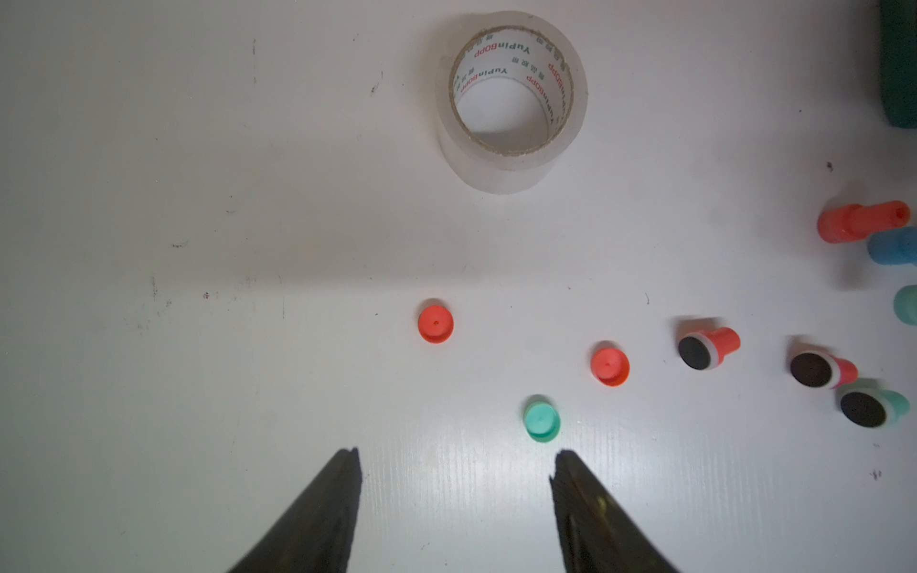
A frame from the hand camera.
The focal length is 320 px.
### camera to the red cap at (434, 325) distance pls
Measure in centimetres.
In camera coordinates, the red cap at (434, 325) has a depth of 23.8 cm.

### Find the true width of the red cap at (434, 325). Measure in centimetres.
The estimated width of the red cap at (434, 325) is 2.6 cm.

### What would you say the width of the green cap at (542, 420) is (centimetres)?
A grasp on the green cap at (542, 420) requires a jaw opening of about 2.6 cm.

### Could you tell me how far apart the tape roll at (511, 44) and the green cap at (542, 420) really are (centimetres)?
Going straight from the tape roll at (511, 44) to the green cap at (542, 420) covers 25.0 cm.

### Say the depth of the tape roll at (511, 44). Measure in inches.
From the lens, the tape roll at (511, 44) is about 8.6 in away.

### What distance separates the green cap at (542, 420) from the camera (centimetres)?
From the viewpoint of this photo, the green cap at (542, 420) is 23.8 cm away.

